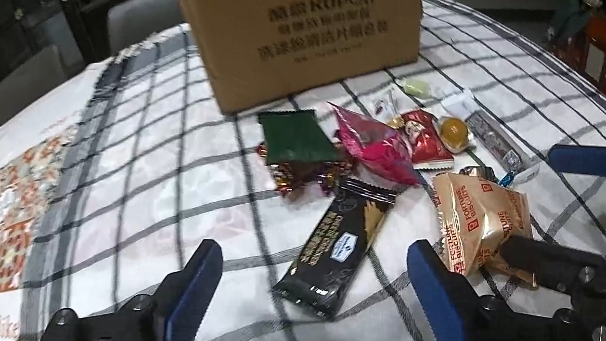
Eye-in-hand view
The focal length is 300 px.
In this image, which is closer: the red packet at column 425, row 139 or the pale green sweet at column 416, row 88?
the red packet
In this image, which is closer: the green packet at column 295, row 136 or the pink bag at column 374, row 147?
the pink bag
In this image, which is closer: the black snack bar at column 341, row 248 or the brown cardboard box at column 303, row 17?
the black snack bar
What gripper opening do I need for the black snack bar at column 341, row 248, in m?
~0.034 meters
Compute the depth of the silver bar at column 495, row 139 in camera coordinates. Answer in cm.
~20.4 centimeters
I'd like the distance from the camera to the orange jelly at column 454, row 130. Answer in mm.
~219 millimeters
